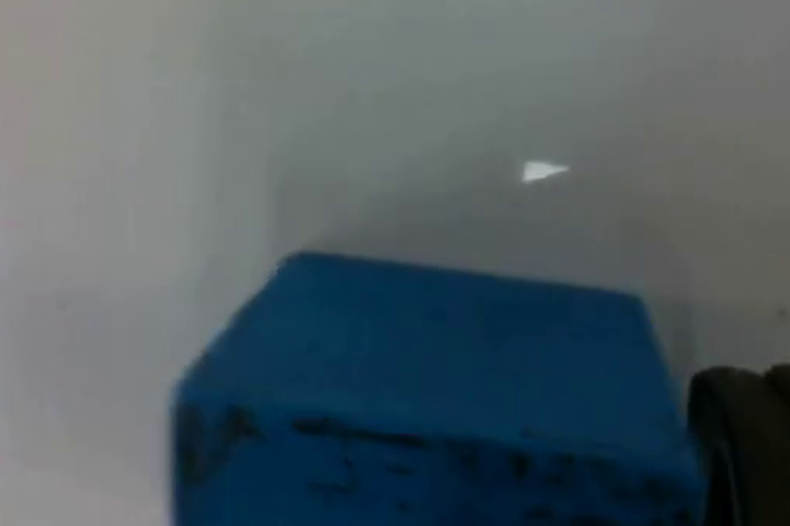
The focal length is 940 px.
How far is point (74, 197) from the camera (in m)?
0.148
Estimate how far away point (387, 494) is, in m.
0.092
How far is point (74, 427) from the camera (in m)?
0.155
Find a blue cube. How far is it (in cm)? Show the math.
Pixel: (438, 395)
Edge pixels: (177, 389), (674, 389)
Apparent size = 674 − 177 = 497 px
Real size ≈ 5.3 cm
Distance = focal length × real size / apparent size = 940 × 5.3 / 497 = 10.0 cm
